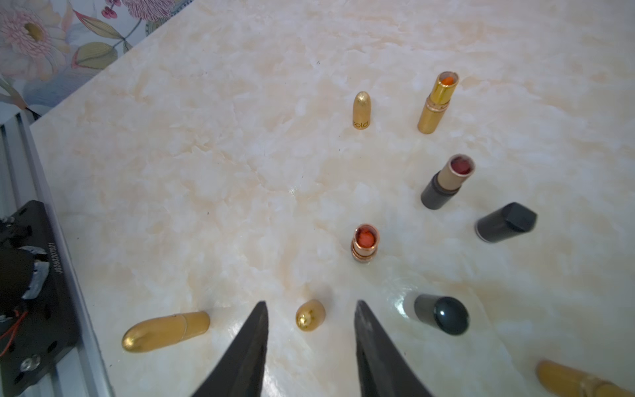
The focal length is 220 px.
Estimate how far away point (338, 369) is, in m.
0.171
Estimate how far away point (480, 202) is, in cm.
19.7
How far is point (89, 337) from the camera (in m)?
0.215
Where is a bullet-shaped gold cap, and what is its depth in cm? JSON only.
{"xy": [157, 332], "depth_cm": 14.7}
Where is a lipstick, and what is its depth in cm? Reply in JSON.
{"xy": [437, 102], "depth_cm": 19.4}
